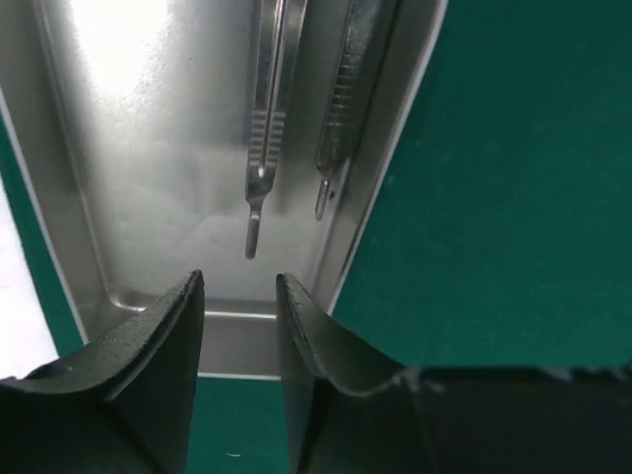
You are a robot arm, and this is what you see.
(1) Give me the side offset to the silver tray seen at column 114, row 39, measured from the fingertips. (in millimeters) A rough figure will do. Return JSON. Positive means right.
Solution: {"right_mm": -32}
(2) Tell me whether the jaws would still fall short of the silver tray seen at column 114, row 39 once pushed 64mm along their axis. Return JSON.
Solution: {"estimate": false}
